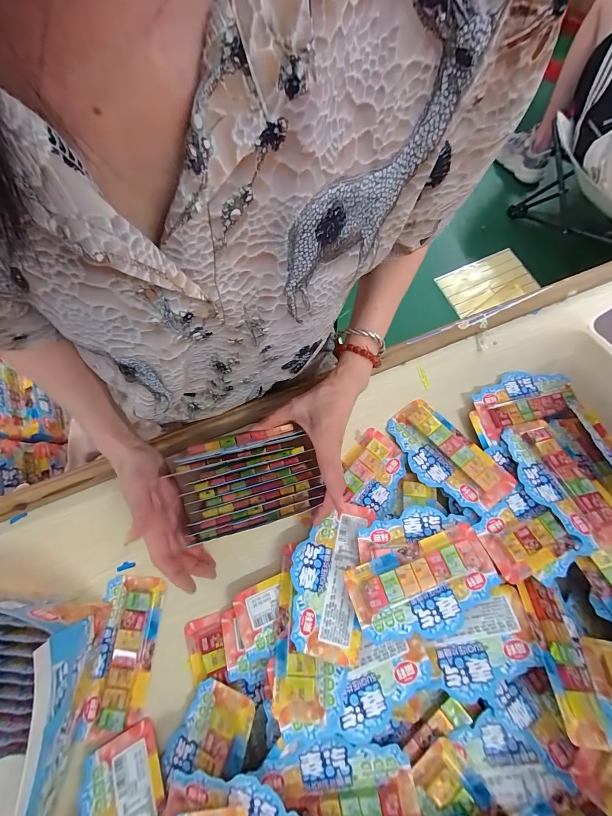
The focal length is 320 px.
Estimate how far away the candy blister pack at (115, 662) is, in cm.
33.5
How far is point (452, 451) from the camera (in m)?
0.377
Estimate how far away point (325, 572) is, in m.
0.330
